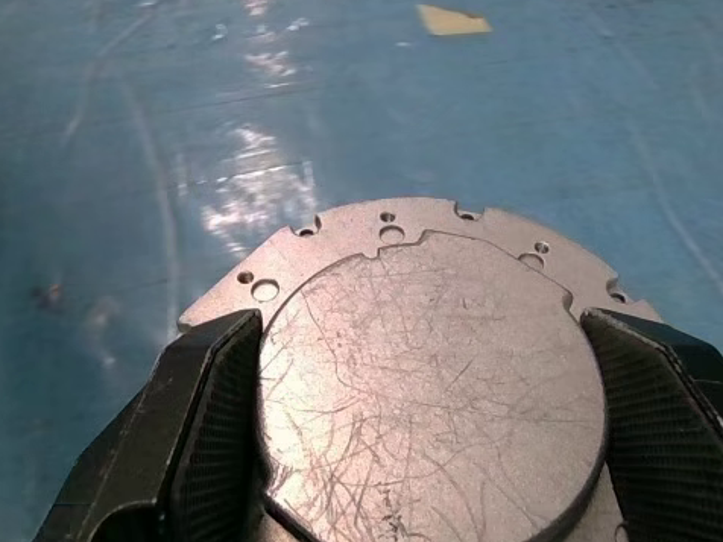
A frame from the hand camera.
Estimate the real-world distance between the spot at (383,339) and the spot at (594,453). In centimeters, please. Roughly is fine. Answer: Somewhere around 3 centimeters.
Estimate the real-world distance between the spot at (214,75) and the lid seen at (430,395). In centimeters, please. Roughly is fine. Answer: Somewhere around 16 centimeters.
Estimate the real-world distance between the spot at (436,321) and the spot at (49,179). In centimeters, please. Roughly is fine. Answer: Somewhere around 14 centimeters.
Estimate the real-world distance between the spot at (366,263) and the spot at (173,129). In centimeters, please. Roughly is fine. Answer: Somewhere around 11 centimeters.
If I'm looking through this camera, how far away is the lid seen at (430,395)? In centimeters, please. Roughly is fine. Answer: Roughly 9 centimeters from the viewpoint.
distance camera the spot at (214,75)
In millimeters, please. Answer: Roughly 208 millimeters from the viewpoint.
